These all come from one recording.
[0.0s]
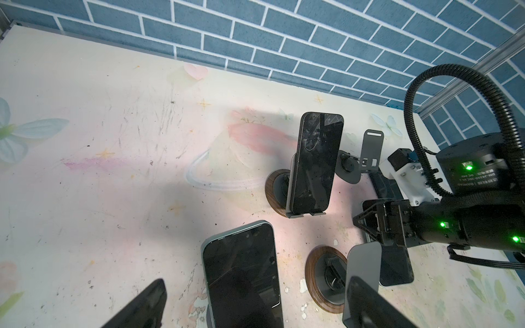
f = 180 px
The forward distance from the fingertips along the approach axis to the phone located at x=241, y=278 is 0.053 m.
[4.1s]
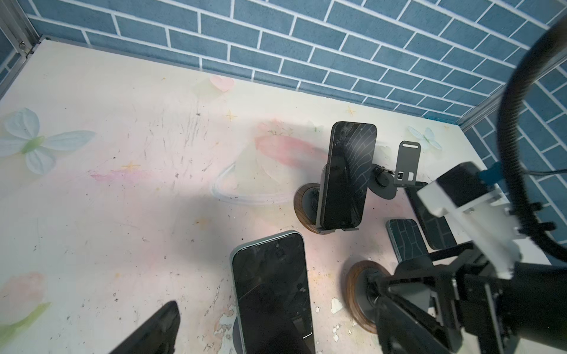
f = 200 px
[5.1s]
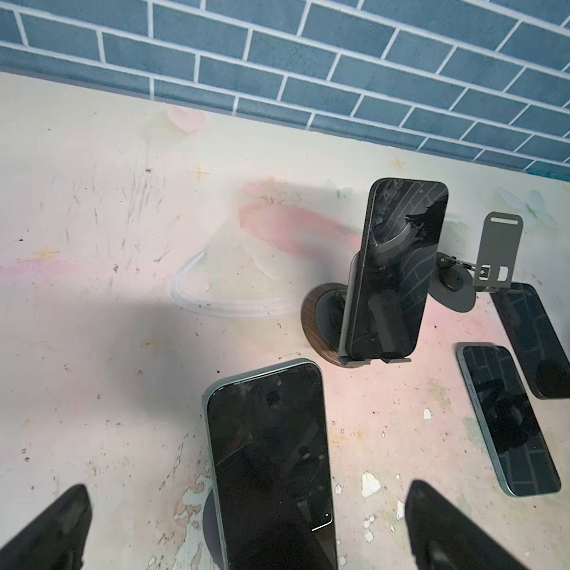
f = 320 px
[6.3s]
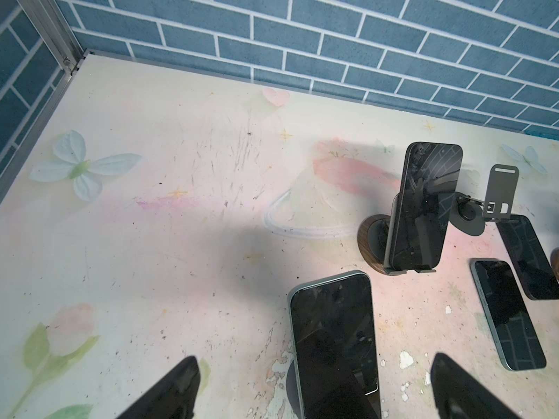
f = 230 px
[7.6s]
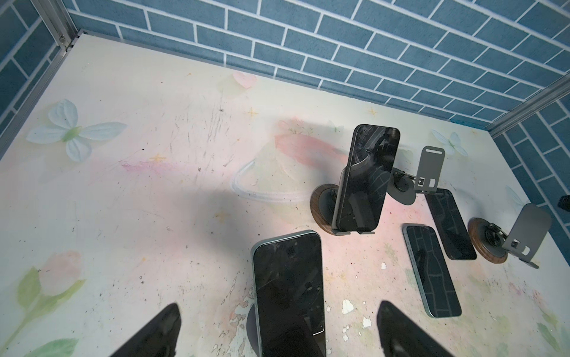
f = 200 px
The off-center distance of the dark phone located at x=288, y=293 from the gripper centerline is 0.012 m right.
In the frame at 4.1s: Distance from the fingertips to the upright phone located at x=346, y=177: 0.234 m.
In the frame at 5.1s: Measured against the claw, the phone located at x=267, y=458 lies right.
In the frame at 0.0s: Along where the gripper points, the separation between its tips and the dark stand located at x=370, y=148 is 0.306 m.
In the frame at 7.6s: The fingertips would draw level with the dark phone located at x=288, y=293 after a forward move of 0.069 m.
